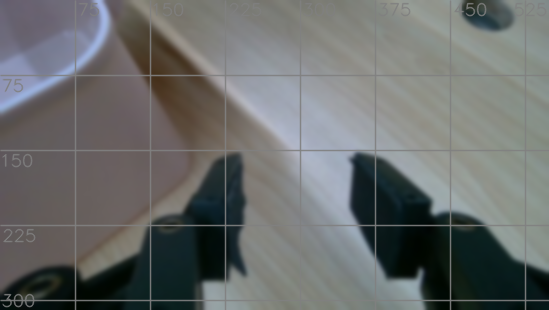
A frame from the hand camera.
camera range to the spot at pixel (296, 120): 23 cm
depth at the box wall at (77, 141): 12 cm
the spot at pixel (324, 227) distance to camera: 19 cm
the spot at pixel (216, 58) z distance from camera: 26 cm
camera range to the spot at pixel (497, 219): 19 cm
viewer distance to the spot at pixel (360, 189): 10 cm
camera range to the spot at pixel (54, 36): 26 cm
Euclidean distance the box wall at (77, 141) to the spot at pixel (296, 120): 15 cm
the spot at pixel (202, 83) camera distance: 25 cm
